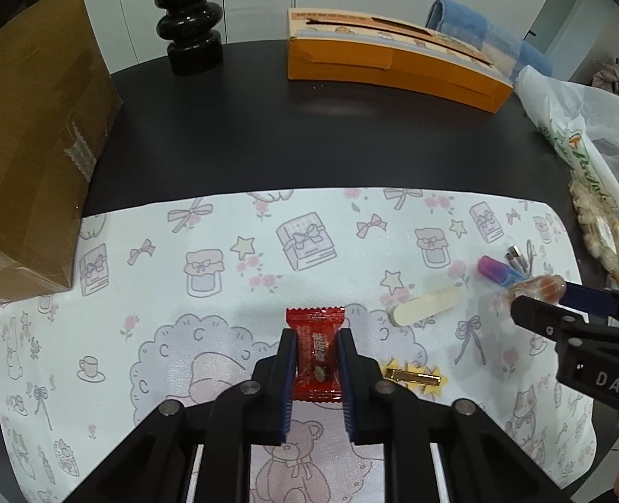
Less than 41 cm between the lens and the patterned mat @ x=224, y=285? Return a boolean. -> true
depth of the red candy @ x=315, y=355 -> 11.2 cm
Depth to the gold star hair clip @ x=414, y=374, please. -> 16.3 cm
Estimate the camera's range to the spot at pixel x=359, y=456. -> 14.5 cm
